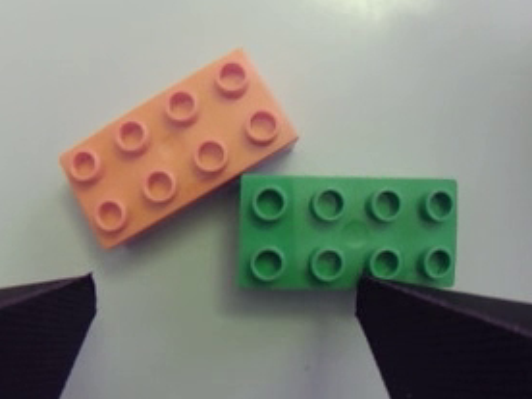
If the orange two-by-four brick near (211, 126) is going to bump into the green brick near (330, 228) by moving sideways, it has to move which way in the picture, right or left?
right

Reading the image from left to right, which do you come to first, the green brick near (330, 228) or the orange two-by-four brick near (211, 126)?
the orange two-by-four brick

